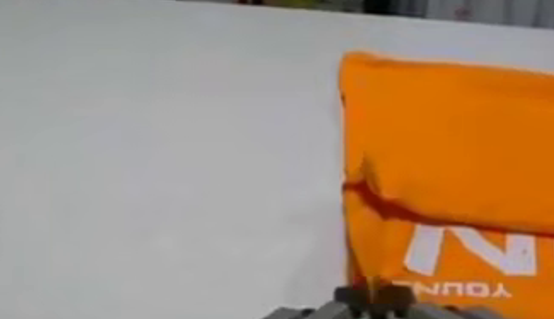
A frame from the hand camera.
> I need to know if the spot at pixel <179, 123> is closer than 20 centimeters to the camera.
Nope.
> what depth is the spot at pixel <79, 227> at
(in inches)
Approximately 11.3 inches.
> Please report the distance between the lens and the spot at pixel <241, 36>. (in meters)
Approximately 0.547 meters.
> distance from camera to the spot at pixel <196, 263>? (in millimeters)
Approximately 263 millimeters.
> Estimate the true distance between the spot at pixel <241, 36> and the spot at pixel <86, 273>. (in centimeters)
Approximately 33.9 centimeters.
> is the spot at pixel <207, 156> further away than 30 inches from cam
Nope.
